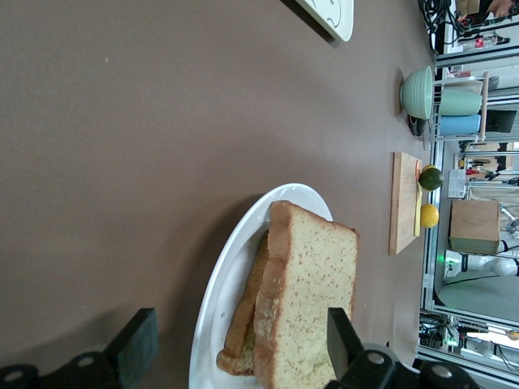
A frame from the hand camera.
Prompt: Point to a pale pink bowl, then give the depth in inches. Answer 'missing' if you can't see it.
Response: missing

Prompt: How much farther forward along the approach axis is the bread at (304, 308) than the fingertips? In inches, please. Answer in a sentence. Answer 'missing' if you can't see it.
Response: In the pointing direction, the distance still to close between the jaws and the bread at (304, 308) is 2.3 in.

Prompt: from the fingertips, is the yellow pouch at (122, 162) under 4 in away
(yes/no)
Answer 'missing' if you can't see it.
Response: missing

